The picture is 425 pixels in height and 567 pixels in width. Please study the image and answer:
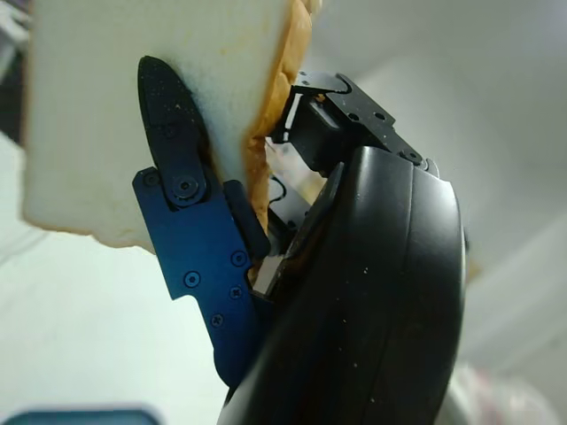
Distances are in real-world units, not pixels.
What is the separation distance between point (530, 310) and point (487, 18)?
2.918 m

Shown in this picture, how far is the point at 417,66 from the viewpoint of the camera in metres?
2.813

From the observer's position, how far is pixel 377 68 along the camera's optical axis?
3110 millimetres

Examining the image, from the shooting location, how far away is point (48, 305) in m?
0.314

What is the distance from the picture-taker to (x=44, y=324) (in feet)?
0.977

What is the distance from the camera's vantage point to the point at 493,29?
2.212 m

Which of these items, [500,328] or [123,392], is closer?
[123,392]

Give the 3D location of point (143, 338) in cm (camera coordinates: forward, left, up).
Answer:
(36.8, 18.2, -18.2)

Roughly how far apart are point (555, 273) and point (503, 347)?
989mm

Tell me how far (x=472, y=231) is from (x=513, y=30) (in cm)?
208.1

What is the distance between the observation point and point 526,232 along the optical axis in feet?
9.209

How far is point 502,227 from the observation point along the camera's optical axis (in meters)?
2.958

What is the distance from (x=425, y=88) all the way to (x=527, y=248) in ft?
6.705

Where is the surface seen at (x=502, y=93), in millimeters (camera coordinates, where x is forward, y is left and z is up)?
(2473, -2166, 1084)

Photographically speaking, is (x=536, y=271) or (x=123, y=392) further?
(x=536, y=271)

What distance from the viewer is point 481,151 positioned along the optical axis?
2910mm

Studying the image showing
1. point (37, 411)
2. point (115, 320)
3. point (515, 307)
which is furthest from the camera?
point (515, 307)

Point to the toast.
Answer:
(134, 115)
